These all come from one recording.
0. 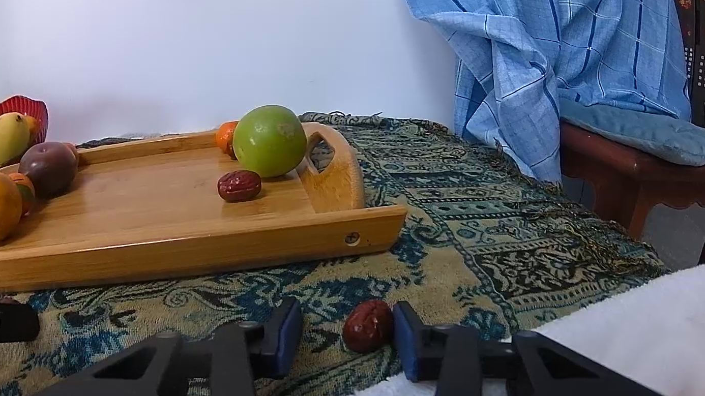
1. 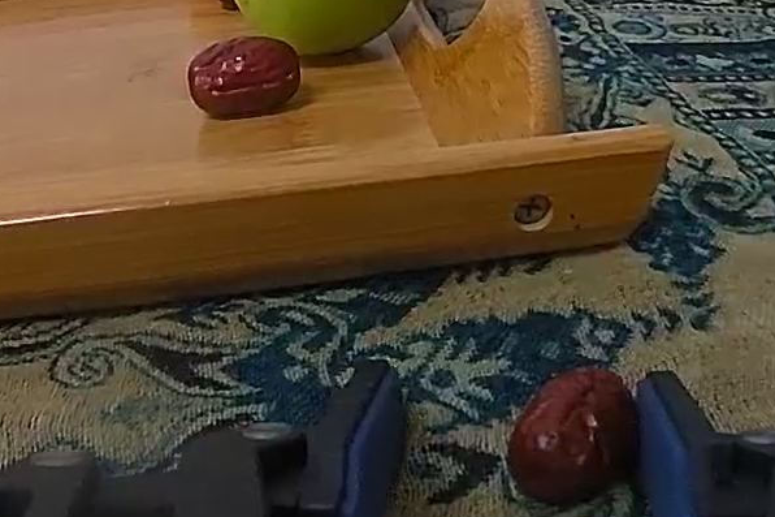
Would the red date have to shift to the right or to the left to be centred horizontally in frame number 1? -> right
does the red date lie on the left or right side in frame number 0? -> left
